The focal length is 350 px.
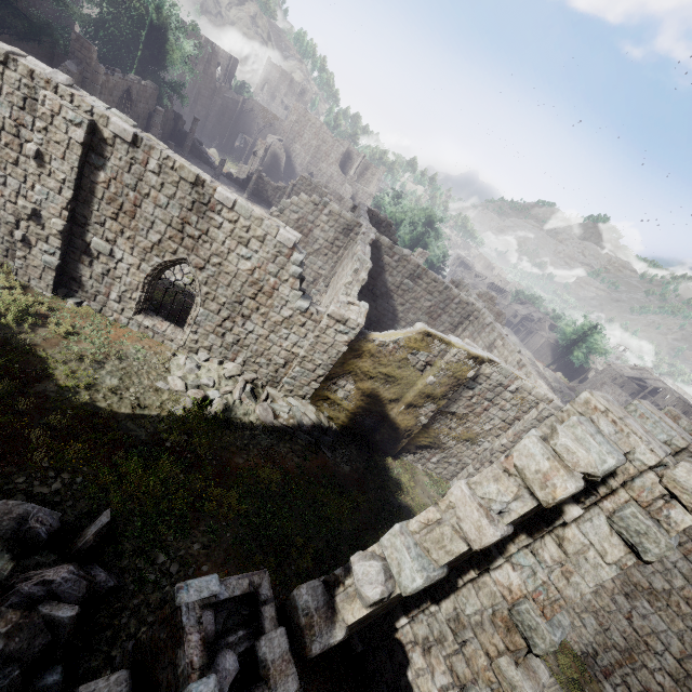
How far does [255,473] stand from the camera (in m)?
11.1

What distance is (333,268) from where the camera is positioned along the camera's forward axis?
2144cm

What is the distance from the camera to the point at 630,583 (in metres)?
11.7

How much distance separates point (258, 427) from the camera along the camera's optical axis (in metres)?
12.8

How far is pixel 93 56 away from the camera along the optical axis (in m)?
21.1

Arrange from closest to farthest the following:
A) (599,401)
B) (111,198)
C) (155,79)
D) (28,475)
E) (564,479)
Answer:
(564,479) → (599,401) → (28,475) → (111,198) → (155,79)

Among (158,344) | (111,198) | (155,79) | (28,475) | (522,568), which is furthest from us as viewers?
(155,79)

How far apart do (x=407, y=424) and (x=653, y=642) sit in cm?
1024

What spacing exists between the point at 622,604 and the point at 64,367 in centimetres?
1973

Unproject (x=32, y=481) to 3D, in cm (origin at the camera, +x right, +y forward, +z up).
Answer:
(-698, 771, -303)

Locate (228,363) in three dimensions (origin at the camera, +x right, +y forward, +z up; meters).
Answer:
(-4.68, 13.80, -0.71)

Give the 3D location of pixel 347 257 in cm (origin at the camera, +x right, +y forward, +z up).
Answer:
(9, 1884, 480)

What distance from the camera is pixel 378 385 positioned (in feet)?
46.3

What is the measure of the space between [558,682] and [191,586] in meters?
13.5

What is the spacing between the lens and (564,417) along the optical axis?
5793mm

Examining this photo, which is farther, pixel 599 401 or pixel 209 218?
pixel 209 218

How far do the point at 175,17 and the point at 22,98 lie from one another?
26089mm

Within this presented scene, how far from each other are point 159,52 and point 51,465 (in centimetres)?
3500

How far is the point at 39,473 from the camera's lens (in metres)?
7.89

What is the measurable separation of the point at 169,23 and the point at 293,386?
108ft

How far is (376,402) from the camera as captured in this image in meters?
14.6

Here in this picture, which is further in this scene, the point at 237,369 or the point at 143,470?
the point at 237,369

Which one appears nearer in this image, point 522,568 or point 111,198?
point 522,568
